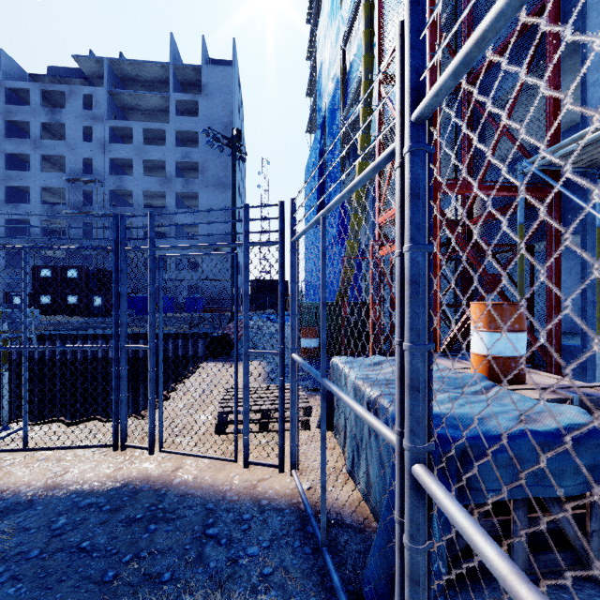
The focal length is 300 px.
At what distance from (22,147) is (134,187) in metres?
13.7

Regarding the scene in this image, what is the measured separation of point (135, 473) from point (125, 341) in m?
1.39

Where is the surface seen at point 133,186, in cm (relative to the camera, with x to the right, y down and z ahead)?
(-2122, -1452, 3825)

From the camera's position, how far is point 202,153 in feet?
128

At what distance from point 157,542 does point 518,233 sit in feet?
20.4

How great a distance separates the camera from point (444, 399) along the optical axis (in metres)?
2.35

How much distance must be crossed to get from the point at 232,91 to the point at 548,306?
45.7 metres

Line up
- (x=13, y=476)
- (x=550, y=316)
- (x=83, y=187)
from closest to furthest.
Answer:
1. (x=13, y=476)
2. (x=550, y=316)
3. (x=83, y=187)

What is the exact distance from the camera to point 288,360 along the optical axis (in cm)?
862

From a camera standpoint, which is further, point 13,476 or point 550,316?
point 550,316

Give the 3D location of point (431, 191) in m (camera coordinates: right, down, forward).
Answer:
(0.43, -0.35, 0.98)

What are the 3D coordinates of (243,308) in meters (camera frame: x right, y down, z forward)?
(-0.59, 0.09, 3.11)

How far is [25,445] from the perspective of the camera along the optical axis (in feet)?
10.9

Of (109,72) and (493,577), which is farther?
(109,72)

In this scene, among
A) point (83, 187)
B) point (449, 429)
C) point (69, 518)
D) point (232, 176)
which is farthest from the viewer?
point (83, 187)

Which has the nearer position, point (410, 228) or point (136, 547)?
point (410, 228)

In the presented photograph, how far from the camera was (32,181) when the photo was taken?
36938 mm

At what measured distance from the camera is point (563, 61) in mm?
7262

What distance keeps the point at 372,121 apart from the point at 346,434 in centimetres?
1236

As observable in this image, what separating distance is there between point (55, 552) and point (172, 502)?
0.78m

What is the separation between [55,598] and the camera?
5.74 feet

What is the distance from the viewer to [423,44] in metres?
0.96

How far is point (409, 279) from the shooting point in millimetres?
965
